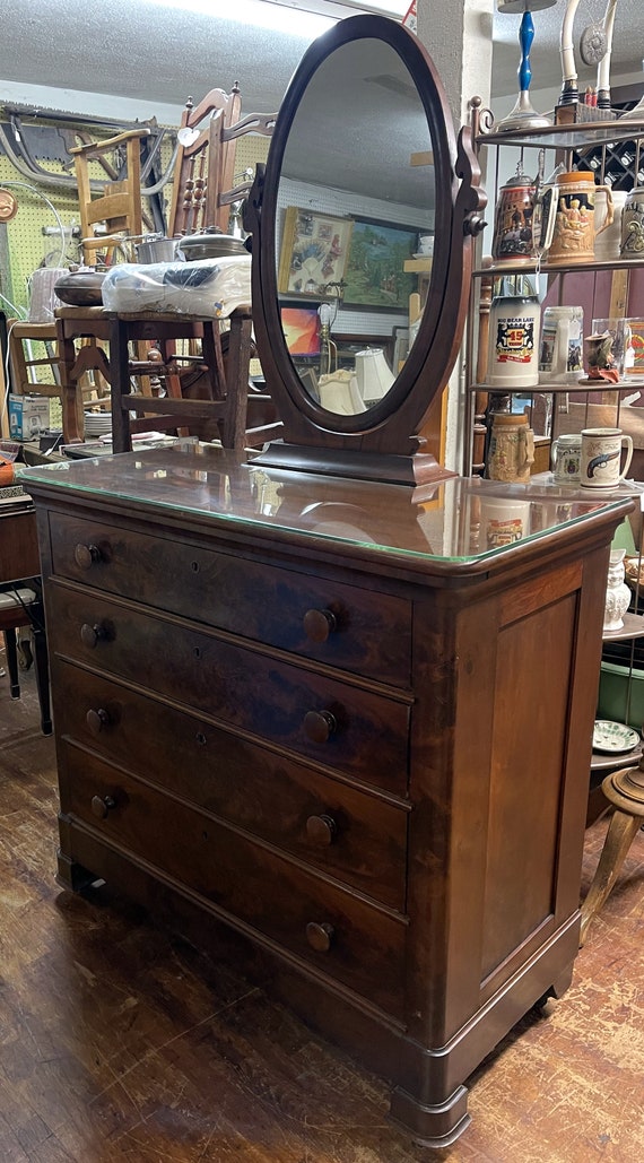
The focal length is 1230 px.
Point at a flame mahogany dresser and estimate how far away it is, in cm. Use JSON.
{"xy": [332, 738], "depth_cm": 205.4}
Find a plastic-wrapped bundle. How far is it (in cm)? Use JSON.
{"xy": [179, 287], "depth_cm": 294.4}
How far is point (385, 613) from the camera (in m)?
1.932
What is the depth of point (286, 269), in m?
2.419
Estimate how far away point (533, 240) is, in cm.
262.5
